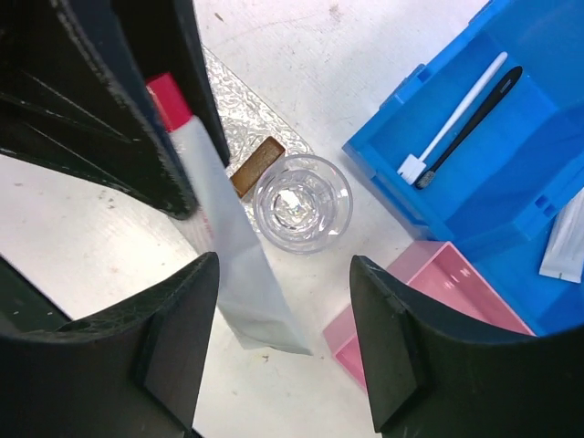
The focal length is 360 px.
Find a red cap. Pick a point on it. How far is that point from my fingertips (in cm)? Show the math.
Where the fingertips would meet: pixel (283, 263), depth ≈ 14.9 cm
Red cap: pixel (171, 105), depth ≈ 13.3 cm
Forward = object depth - fingertip depth = 13.3 - 14.9 = -1.6 cm
Right of the fingertips ≈ -4.1 cm
Down from the fingertips ≈ -6.0 cm
Distance = √(forward² + right² + down²) = √((-1.6)² + (-4.1)² + (-6.0)²) = 7.4 cm
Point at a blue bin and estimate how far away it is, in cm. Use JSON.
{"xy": [499, 189], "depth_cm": 35.5}
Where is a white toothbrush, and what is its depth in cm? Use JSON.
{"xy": [412, 168], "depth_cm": 38.0}
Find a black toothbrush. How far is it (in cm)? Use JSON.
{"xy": [509, 79], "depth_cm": 39.7}
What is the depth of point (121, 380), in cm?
6.4
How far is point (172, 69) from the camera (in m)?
0.144
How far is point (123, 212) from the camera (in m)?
0.381
